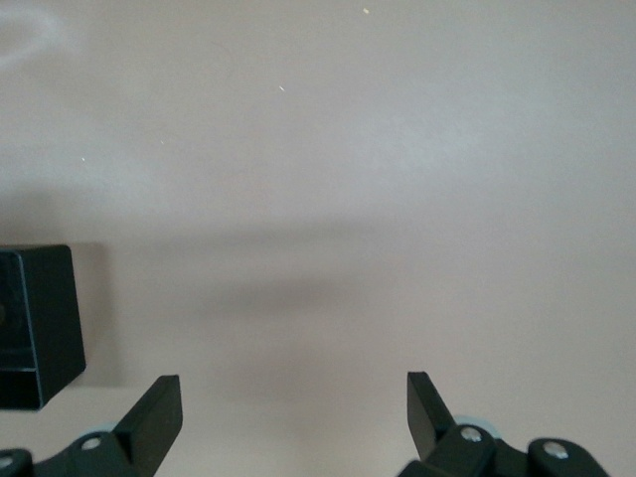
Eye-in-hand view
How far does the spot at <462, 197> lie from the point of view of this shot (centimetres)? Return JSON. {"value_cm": 54}
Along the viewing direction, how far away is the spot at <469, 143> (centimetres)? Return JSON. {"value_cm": 53}
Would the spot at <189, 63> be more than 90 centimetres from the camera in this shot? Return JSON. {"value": false}
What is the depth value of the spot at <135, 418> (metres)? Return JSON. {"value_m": 0.12}
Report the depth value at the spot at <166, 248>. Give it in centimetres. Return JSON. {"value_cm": 61}
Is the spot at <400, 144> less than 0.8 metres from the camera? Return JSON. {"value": true}
